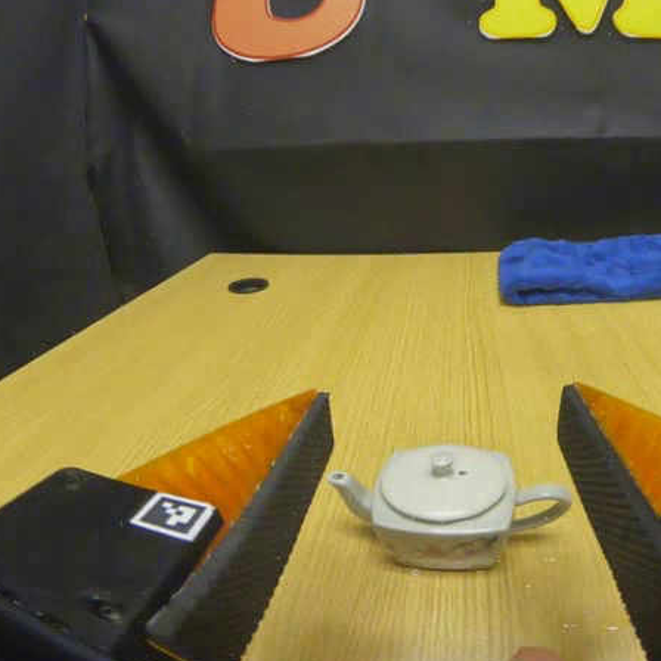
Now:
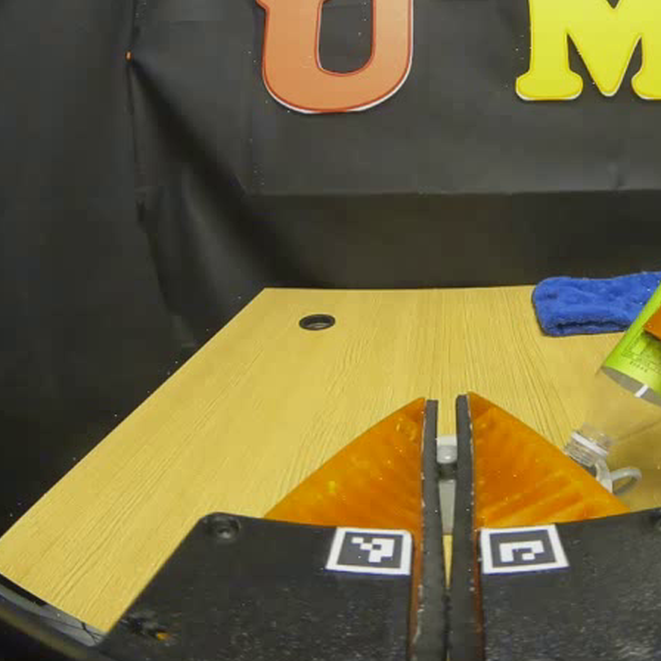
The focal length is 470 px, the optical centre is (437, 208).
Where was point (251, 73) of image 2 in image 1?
[202, 25]
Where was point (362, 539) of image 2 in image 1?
on the gripper
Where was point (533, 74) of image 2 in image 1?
[499, 10]
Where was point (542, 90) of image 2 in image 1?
[509, 27]
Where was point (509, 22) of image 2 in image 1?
out of view
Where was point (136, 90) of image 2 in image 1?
[92, 52]
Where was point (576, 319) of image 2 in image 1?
[542, 285]
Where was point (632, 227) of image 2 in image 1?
[620, 184]
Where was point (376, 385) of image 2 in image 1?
[279, 359]
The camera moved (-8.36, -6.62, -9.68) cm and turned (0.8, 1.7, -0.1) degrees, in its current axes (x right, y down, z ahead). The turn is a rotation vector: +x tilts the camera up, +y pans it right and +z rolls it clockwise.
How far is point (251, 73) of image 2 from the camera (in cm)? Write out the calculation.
In image 1: (202, 25)
Lens distortion: too large to triangulate
Depth by eye ≈ 75.6 cm
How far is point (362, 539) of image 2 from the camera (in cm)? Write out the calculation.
In image 1: it moves with the camera, so can't triangulate
Depth by eye ≈ 6.3 cm
